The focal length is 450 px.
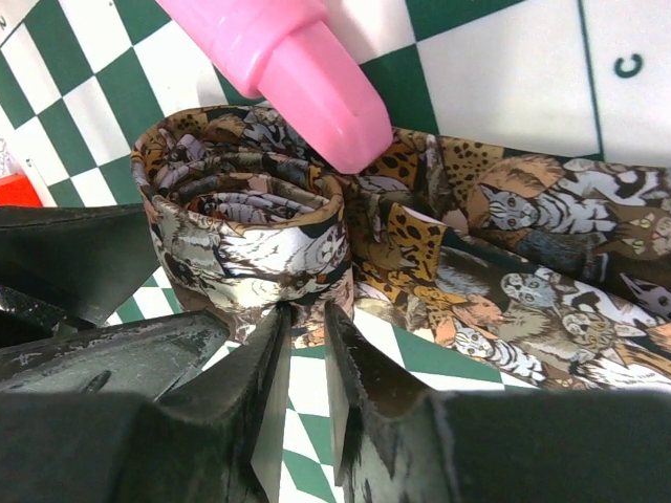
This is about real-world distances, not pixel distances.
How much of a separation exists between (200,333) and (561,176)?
0.338 feet

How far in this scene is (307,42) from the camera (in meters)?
0.111

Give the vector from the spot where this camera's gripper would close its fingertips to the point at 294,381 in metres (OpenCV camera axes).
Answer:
(-0.011, 0.045, 0.076)

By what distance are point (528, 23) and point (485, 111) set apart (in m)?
0.021

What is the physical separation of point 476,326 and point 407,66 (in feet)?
0.254

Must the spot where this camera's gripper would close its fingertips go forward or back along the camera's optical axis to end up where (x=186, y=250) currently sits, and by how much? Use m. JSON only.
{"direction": "back", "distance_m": 0.021}

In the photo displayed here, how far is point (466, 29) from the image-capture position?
0.364ft

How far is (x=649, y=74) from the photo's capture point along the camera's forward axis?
9.8cm

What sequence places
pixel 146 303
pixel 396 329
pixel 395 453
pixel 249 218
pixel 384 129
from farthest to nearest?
pixel 146 303
pixel 396 329
pixel 249 218
pixel 384 129
pixel 395 453

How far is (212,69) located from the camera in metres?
0.159

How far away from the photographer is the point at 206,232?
12.0cm

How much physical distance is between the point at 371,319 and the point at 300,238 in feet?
0.211

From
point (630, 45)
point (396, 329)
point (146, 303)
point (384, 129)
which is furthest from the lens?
point (146, 303)

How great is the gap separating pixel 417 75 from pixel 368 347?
0.072 m

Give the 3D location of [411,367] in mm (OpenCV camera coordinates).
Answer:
(29, 45, 176)

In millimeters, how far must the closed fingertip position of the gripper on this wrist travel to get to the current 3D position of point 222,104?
82

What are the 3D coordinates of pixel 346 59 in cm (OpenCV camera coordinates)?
(0.3, -4.9, 11.5)

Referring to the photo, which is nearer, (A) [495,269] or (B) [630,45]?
(B) [630,45]

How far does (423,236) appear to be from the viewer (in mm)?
128

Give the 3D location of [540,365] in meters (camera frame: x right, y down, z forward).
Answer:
(0.059, 0.033, 0.135)

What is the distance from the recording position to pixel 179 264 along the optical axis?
0.133 m

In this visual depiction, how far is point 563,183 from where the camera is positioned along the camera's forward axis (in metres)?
0.108

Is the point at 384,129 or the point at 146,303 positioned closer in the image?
the point at 384,129

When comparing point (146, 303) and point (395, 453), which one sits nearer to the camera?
point (395, 453)

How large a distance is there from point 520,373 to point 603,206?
0.060 meters

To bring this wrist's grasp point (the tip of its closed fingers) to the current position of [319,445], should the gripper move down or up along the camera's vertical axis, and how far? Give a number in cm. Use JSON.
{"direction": "down", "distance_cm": 8.4}

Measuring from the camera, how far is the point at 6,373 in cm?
11.2
